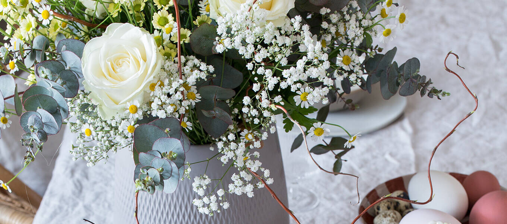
Along the camera's viewing axis, the twisted brown twig at x=79, y=21 is 52.7 cm out.
The pink dyed egg at x=479, y=185 has a depth from the camera of 70.1 cm.
The surface at x=59, y=92 is at a depth of 48.9 cm.
The distance between the lens and the white rose at x=120, y=67 is 49.7 cm.
Measured from the camera, the eucalyptus leaf at x=145, y=139 is 48.7 cm away.
Along the camera's viewing axis, the surface at x=59, y=68 is 49.6 cm out.
The direct distance between the white rose at x=120, y=67 and the surface at x=238, y=20 works out to 9.8 cm.
